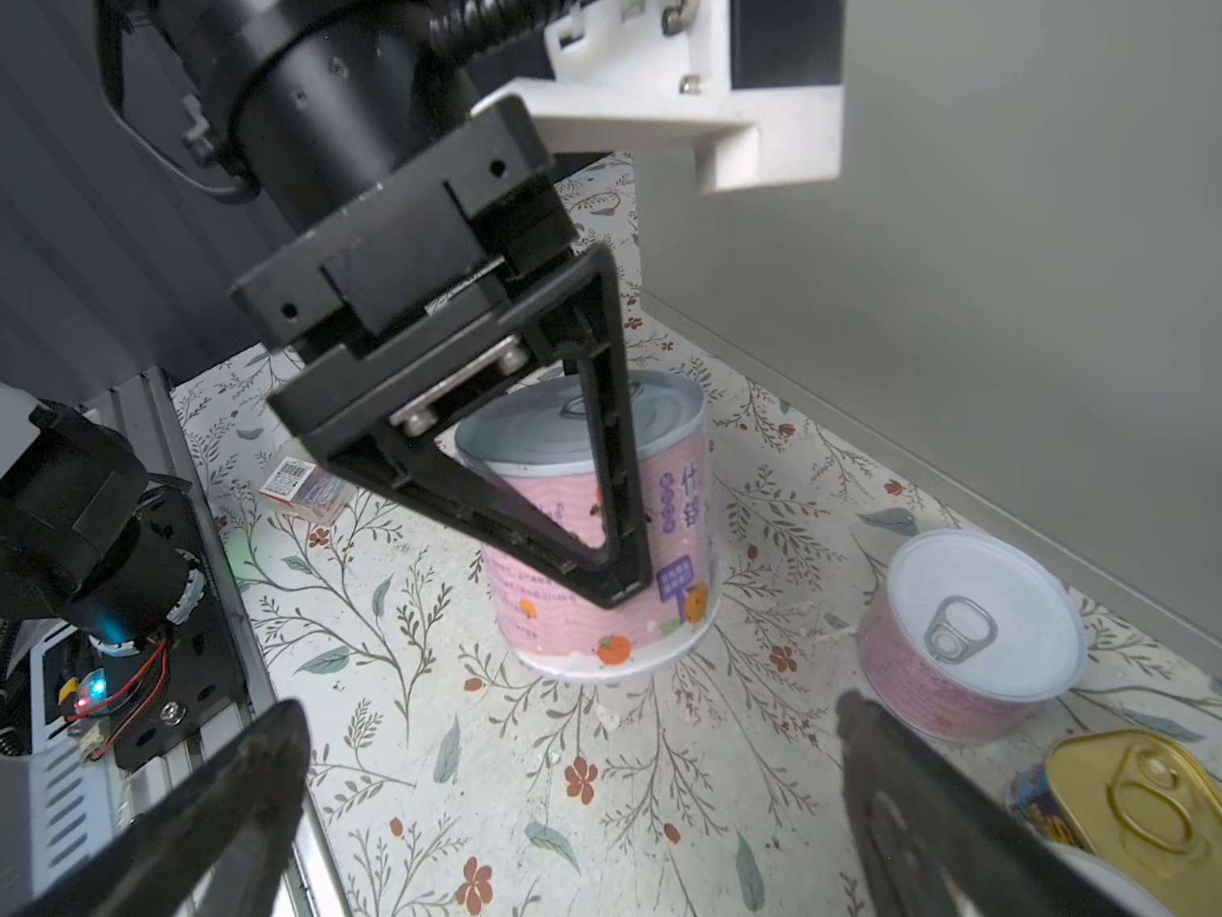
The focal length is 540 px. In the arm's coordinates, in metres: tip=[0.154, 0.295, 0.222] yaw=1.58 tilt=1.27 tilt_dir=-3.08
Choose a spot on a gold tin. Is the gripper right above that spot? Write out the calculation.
Gold tin: at (1123, 798)
Where the gripper would land: (639, 903)
Gap right in the image: about 0.186 m
Gap up in the image: about 0.019 m
Image right, in the arm's axes = (cos(yaw), sin(yaw)) = (cos(1.58), sin(1.58)) = (-0.009, 1.000)
Image up, in the arm's axes = (-sin(yaw), cos(yaw)) = (-1.000, -0.009)
Move = gap right * image right + gap up * image up = 0.186 * (-0.009, 1.000) + 0.019 * (-1.000, -0.009) = (-0.021, 0.186) m
Target = tip + move = (0.154, 0.295) + (-0.021, 0.186) = (0.133, 0.481) m
Length of the move = sqrt((-0.021)^2 + 0.186^2) = 0.187 m
Lined up (within 0.02 m)? 0.187 >= 0.02, so no
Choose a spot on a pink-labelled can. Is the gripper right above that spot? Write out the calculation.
Pink-labelled can: at (973, 640)
Where the gripper would land: (639, 903)
Gap right in the image: about 0.154 m
Gap up in the image: about 0.072 m
Image right, in the arm's axes = (cos(yaw), sin(yaw)) = (cos(1.58), sin(1.58)) = (-0.009, 1.000)
Image up, in the arm's axes = (-sin(yaw), cos(yaw)) = (-1.000, -0.009)
Move = gap right * image right + gap up * image up = 0.154 * (-0.009, 1.000) + 0.072 * (-1.000, -0.009) = (-0.073, 0.153) m
Target = tip + move = (0.154, 0.295) + (-0.073, 0.153) = (0.081, 0.448) m
Length of the move = sqrt((-0.073)^2 + 0.153^2) = 0.170 m
Lined up (within 0.02 m)? 0.170 >= 0.02, so no
